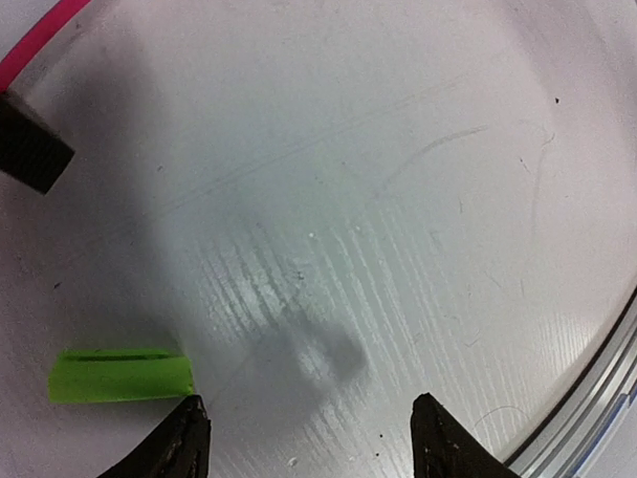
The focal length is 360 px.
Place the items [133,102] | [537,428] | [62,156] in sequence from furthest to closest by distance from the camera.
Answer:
[537,428], [133,102], [62,156]

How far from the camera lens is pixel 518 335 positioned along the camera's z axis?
14.4cm

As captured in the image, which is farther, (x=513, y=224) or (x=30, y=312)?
(x=513, y=224)

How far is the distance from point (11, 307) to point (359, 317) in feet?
0.356

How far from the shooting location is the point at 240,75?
9.7 centimetres

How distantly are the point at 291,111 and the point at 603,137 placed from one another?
21.5 centimetres

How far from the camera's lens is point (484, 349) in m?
0.136

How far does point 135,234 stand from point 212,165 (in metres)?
0.029

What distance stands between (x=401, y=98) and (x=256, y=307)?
3.38 inches

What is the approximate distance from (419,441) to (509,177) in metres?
0.112

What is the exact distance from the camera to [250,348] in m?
0.101

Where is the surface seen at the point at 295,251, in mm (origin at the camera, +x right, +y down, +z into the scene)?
(-7, 4, 105)

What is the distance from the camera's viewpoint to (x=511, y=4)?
5.67 inches

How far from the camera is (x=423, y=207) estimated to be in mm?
121

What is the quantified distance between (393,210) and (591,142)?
0.162 m

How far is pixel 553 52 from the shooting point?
0.157 metres

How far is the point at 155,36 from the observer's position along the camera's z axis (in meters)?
0.087

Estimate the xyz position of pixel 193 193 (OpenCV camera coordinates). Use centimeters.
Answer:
(-3.5, -1.2, 9.4)

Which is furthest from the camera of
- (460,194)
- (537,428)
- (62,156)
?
(537,428)

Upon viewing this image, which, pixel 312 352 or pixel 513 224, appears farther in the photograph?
pixel 513 224

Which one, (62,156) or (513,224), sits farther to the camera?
(513,224)

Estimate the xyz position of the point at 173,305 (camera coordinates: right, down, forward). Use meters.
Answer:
(-0.040, 0.019, 0.093)

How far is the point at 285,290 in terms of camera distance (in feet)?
0.342
